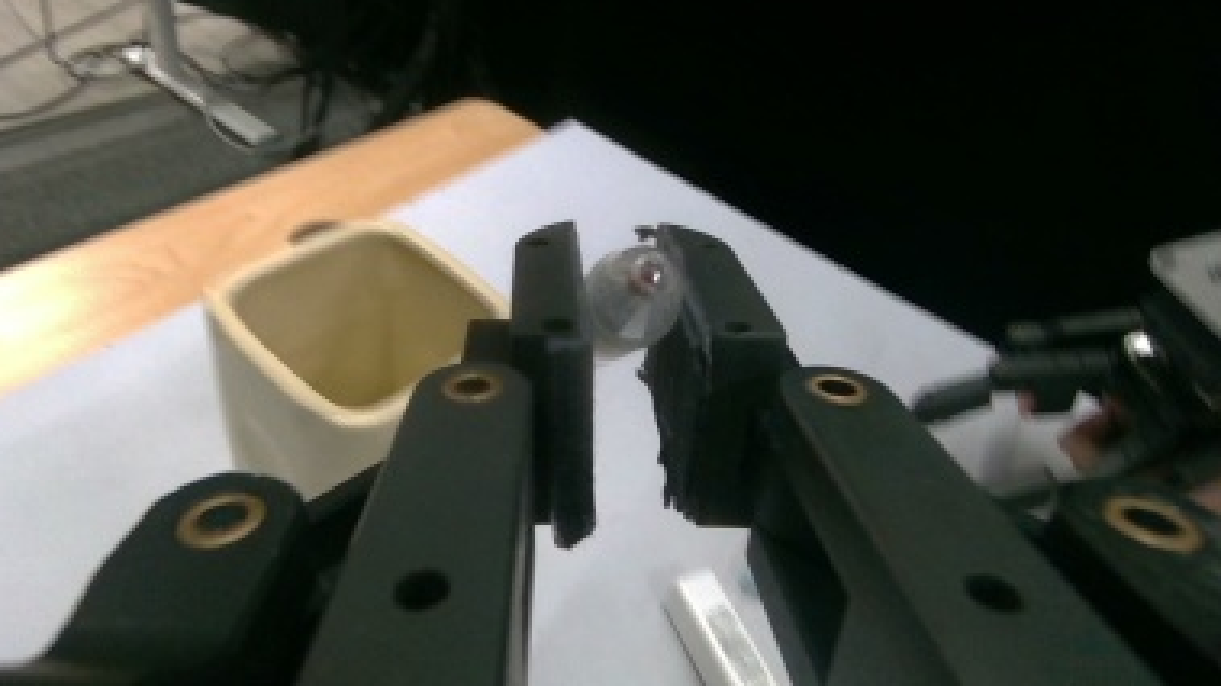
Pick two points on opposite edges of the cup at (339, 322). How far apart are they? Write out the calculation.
Physical size ≈ 10.0 cm
Edges: (232, 450), (413, 236)
Apparent size = √((413 - 232)² + (450 - 236)²) = 280 px
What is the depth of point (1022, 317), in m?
0.808
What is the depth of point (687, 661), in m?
0.280
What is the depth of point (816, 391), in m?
0.080
